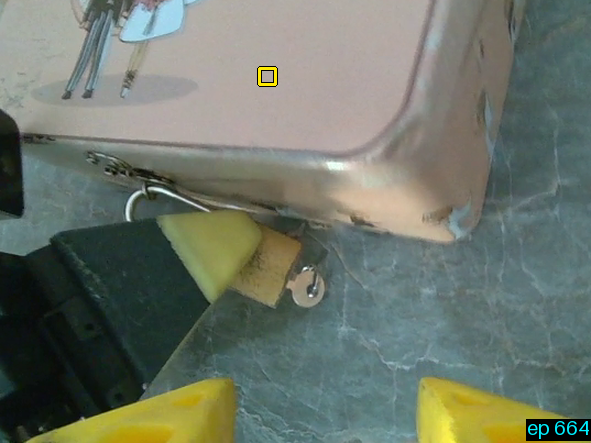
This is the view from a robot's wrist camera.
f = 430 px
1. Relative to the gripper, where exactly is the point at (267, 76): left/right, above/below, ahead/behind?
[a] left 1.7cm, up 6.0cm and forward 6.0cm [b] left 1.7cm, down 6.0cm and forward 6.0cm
[a] left 1.7cm, up 6.0cm and forward 6.0cm
